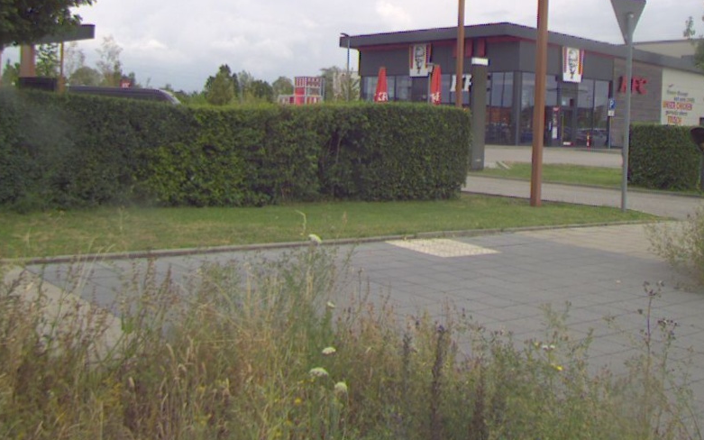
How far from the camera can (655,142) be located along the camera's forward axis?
19612 millimetres

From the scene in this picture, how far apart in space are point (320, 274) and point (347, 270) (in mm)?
386

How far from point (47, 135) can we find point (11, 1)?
1.65m

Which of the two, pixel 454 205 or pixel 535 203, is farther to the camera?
pixel 535 203

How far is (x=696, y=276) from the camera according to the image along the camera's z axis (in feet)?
26.9

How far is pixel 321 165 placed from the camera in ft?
45.1

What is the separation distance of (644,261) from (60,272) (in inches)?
223

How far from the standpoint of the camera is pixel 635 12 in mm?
13568

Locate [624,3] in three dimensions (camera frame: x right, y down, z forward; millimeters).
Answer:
(4192, -3203, 13497)

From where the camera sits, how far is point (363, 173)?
45.2 ft

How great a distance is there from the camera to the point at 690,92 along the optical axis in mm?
60074

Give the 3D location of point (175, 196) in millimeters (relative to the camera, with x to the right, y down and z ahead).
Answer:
(-2347, -323, 11961)

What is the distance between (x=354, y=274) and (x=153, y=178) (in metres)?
5.08

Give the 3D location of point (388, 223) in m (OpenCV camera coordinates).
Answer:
(0.45, 0.02, 10.62)

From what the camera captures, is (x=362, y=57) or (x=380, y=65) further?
(x=362, y=57)

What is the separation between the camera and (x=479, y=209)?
12769 millimetres

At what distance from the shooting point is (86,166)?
11160 millimetres

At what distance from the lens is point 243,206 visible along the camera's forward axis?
11758mm

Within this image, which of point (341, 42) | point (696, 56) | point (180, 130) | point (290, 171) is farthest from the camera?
point (341, 42)

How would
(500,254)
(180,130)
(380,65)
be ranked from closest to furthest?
(500,254), (180,130), (380,65)

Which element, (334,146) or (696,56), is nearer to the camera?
(334,146)

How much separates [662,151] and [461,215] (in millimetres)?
9476

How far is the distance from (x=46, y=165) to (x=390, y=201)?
199 inches
